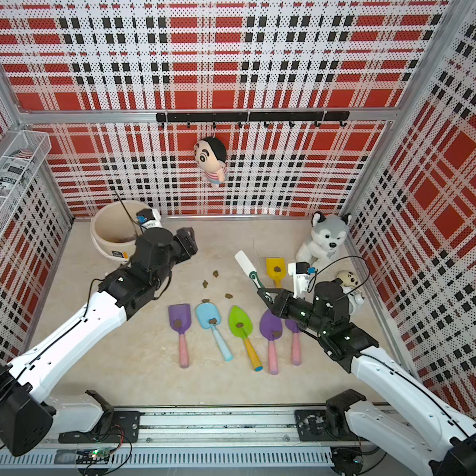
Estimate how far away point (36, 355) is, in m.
0.429
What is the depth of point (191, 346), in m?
0.891
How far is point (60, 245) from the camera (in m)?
1.211
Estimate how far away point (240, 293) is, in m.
1.003
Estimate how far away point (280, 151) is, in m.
1.052
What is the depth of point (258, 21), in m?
0.741
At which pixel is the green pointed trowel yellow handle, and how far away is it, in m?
(240, 321), 0.940 m
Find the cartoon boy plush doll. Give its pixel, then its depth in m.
(210, 152), 0.920 m
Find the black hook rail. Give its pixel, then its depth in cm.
(315, 116), 90.3 cm
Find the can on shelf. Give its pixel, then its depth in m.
(6, 179), 0.763 m
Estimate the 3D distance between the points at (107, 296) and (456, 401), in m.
0.918
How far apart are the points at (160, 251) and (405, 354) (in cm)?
87.5
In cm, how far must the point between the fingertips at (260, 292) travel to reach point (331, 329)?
21.5
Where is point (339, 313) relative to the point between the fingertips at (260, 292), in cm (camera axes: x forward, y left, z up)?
-19.2, -12.1, -1.2
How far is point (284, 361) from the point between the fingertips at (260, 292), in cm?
24.3
